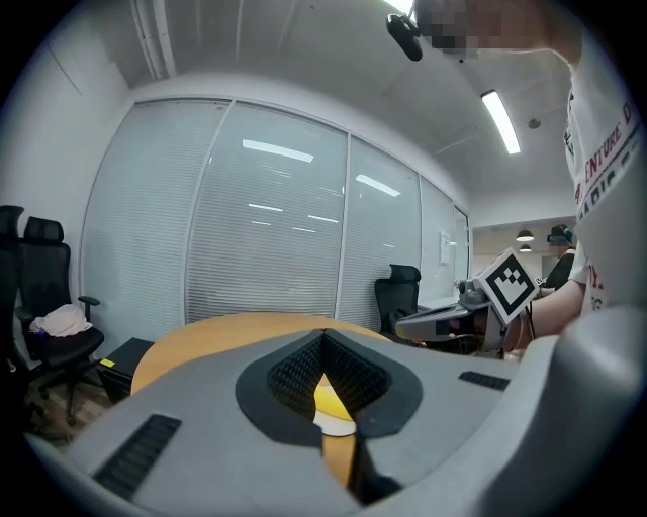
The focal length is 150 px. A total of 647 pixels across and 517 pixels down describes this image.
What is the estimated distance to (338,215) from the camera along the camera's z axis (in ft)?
3.818

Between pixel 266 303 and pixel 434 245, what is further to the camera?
pixel 434 245

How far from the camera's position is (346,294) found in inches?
46.40

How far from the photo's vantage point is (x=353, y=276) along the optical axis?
3.957 ft

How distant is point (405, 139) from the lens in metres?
1.600

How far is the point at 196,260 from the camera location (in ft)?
2.583

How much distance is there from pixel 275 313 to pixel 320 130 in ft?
4.996

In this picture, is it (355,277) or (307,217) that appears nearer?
(307,217)

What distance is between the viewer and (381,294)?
1.213 metres

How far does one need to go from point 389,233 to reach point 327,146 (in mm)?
968

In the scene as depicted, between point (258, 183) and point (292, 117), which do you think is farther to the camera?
point (292, 117)

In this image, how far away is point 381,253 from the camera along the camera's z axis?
1.329m

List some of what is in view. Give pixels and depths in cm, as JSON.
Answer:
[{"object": "cob", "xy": [329, 397], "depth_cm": 28.1}]

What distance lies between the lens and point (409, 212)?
4.980ft

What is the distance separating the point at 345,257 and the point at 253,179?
881 millimetres

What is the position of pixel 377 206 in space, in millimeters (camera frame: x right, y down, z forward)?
(500, -463, 1322)

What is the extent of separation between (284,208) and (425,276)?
169.3cm

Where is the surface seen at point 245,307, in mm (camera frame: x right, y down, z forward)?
(-505, 331, 900)
